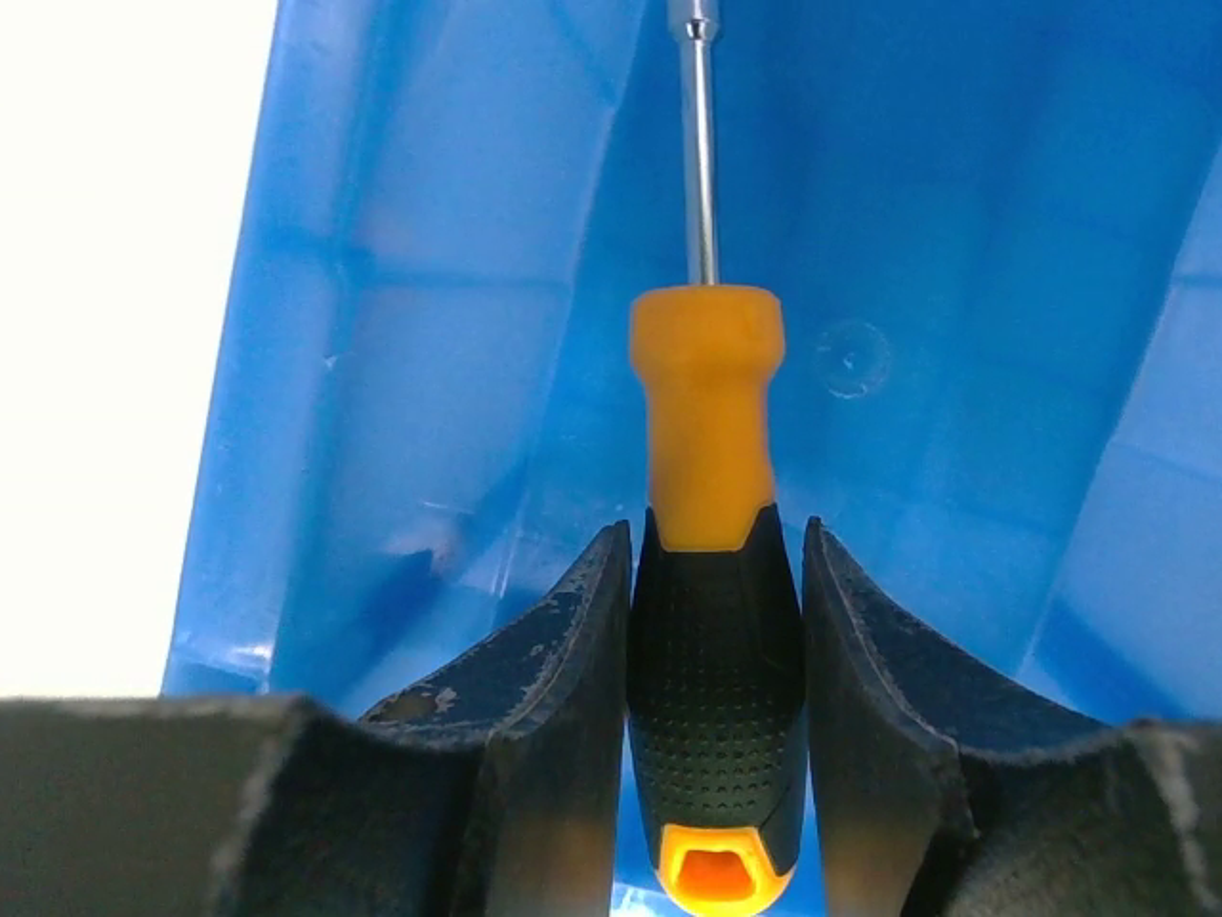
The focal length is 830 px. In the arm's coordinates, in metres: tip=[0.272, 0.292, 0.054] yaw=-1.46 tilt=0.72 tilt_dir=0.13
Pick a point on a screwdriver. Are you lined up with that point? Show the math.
Screwdriver: pixel (705, 478)
Going straight down, the gripper lands at: (717, 544)
Error right in the image: about -0.001 m
Error up in the image: about 0.016 m
Image right, in the arm's axes = (cos(yaw), sin(yaw)) = (cos(-1.46), sin(-1.46)) = (0.111, -0.994)
Image up, in the arm's axes = (-sin(yaw), cos(yaw)) = (0.994, 0.111)
Move = error right * image right + error up * image up = -0.001 * (0.111, -0.994) + 0.016 * (0.994, 0.111) = (0.016, 0.003) m
Target = tip + move = (0.272, 0.292) + (0.016, 0.003) = (0.288, 0.295) m
Length of the move = sqrt(0.016^2 + 0.003^2) = 0.016 m
Lined up (within 0.02 m)? 0.016 < 0.02, so yes
